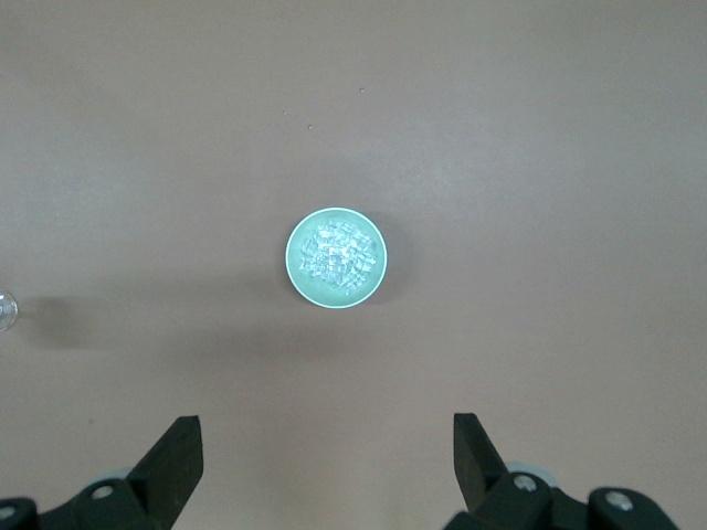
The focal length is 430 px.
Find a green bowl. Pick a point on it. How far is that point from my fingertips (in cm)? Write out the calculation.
Where the fingertips would meet: pixel (327, 422), depth: about 16.4 cm
Green bowl: pixel (315, 289), depth: about 59.9 cm
Ahead = object depth - fingertip depth = 59.9 - 16.4 = 43.5 cm
Right of the fingertips: about -4.6 cm
Down from the fingertips: about -2.7 cm
Distance = sqrt(ahead^2 + right^2 + down^2) = sqrt(43.5^2 + (-4.6)^2 + (-2.7)^2) = 43.8 cm
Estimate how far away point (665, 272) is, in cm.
61.3
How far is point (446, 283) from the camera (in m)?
0.621
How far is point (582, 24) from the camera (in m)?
0.574
